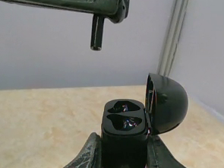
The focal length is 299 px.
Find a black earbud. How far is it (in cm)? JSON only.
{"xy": [96, 32], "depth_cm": 15.7}
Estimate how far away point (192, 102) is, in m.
0.89
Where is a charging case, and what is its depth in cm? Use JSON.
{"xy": [124, 125], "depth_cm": 13.3}
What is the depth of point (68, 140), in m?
0.58
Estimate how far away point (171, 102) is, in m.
0.13
